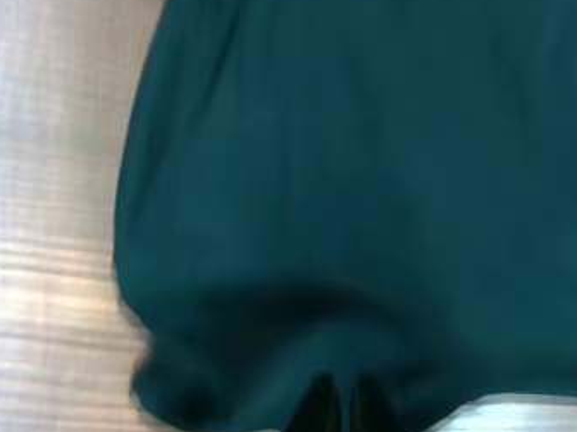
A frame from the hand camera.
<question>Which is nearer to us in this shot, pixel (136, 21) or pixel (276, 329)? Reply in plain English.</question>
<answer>Between pixel (136, 21) and pixel (276, 329), the one that comes first in depth is pixel (136, 21).</answer>
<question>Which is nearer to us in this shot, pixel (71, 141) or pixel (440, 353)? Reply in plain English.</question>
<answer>Between pixel (71, 141) and pixel (440, 353), the one that comes first in depth is pixel (71, 141).</answer>
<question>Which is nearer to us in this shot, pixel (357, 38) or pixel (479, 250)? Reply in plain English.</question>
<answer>Between pixel (357, 38) and pixel (479, 250), the one that comes first in depth is pixel (357, 38).</answer>
